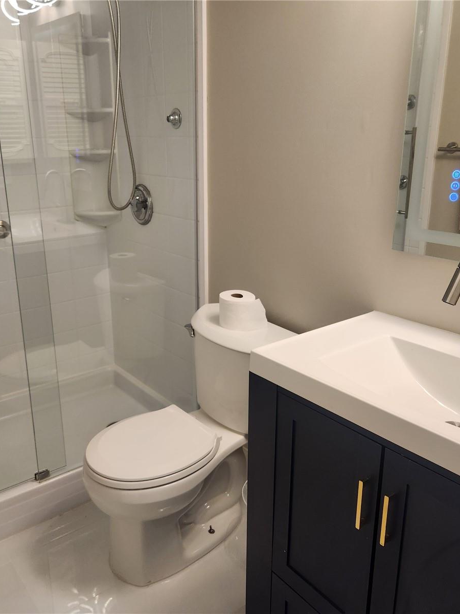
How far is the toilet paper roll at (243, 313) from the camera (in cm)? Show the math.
Endpoints: (218, 311), (265, 311)
Actual size ≈ 15.5 cm
Size in the image = 265 - 218 = 47 px
Focal length ≈ 540 px
Distance = focal length · actual size / size in the image = 540 · 15.5 / 47 = 178.1 cm
